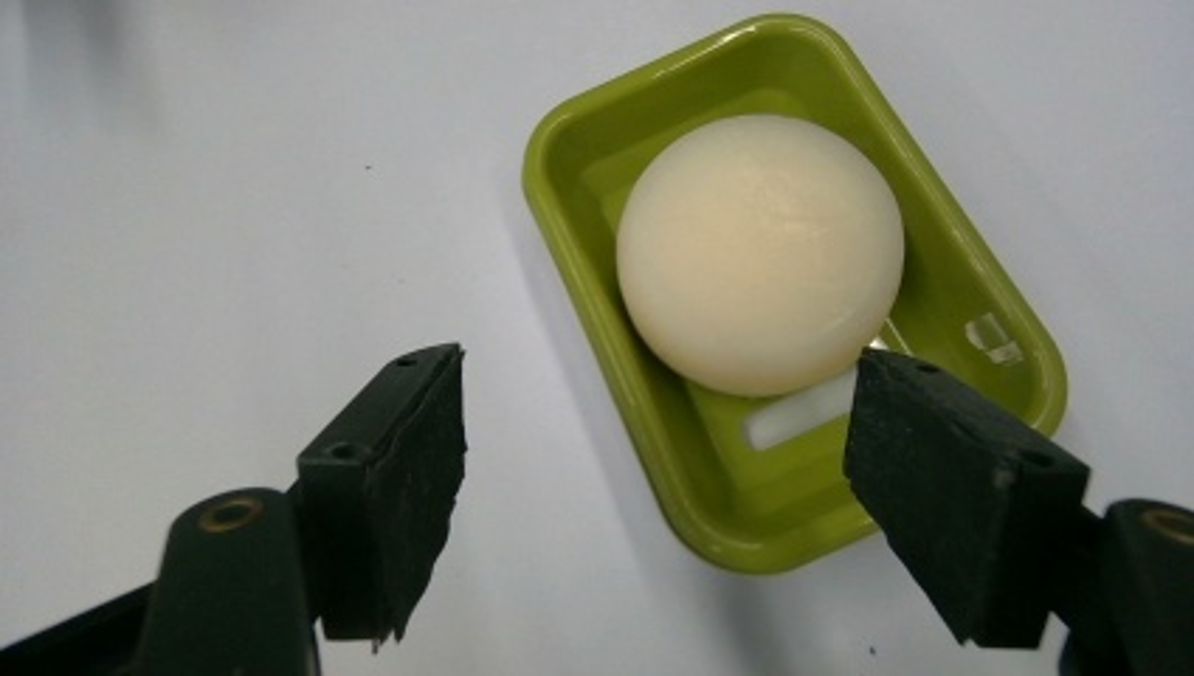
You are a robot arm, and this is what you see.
- the soap physical width: 6.4 cm
- the green dish z-depth: 15.3 cm
